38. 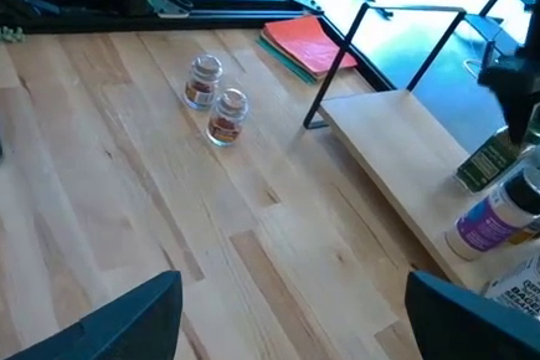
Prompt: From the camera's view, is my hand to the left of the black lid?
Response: yes

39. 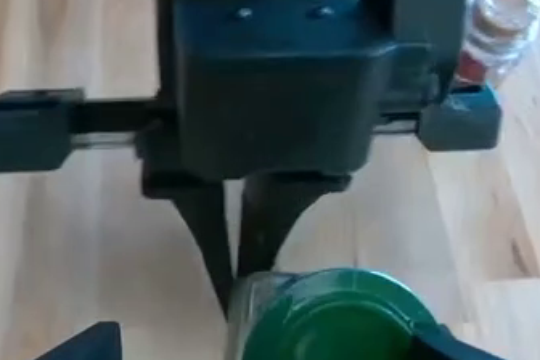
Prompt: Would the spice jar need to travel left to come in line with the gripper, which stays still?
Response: yes

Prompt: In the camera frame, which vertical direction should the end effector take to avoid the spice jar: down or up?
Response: down

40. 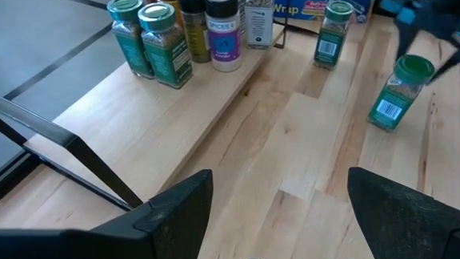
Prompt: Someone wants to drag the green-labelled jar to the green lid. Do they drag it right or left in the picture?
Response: left

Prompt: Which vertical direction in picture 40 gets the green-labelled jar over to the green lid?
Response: up

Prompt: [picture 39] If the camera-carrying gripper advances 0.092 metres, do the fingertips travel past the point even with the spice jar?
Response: no

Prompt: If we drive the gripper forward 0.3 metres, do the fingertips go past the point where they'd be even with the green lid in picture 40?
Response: yes

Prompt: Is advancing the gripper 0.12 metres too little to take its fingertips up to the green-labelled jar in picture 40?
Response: yes

